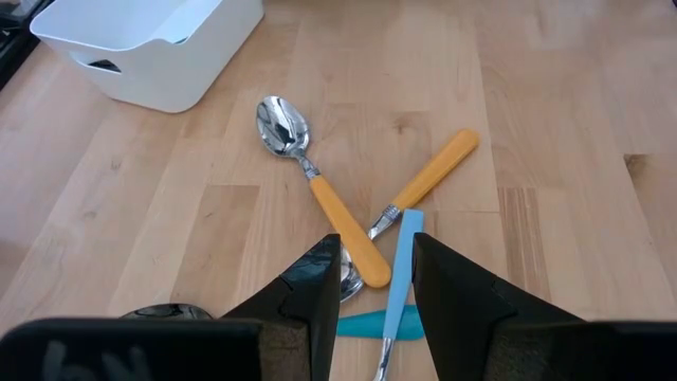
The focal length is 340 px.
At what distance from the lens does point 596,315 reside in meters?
0.204

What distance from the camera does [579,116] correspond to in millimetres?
277

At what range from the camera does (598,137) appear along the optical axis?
0.870ft

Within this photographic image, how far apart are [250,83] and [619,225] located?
1.096 ft

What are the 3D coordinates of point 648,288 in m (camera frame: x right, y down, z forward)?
(0.188, 0.058, 0.207)

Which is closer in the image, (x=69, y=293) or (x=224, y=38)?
(x=69, y=293)

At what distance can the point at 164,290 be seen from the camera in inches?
9.76

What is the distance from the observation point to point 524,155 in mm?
266

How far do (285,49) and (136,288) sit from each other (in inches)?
10.64

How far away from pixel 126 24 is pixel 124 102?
0.093 meters

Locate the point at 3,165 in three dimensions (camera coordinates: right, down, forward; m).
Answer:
(-0.334, -0.028, 0.336)

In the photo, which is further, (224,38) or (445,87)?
(224,38)

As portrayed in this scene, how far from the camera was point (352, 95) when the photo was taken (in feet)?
1.054

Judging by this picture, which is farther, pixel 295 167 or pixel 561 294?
pixel 295 167

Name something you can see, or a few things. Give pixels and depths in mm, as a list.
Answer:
- orange handle (434,175): 260 mm
- orange-handled spoon (318,191): 261 mm

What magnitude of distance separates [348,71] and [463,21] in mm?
135

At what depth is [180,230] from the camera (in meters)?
0.272

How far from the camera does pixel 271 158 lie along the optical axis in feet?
0.973
